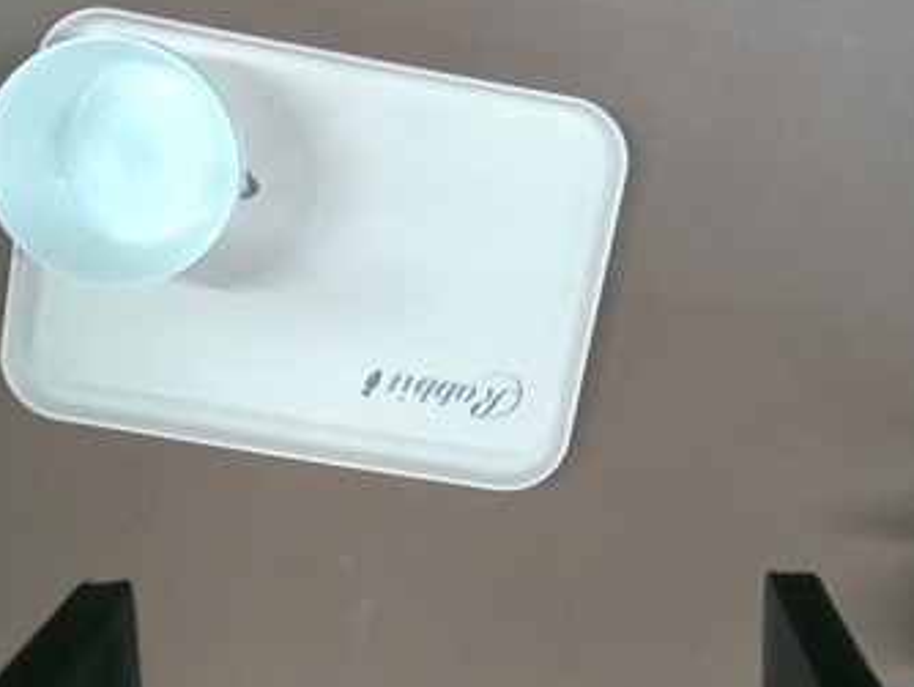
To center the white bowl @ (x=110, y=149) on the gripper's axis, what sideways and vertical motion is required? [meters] Shift 0.20 m left and 0.05 m up.
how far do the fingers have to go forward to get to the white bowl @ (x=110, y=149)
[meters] Still 0.38 m.
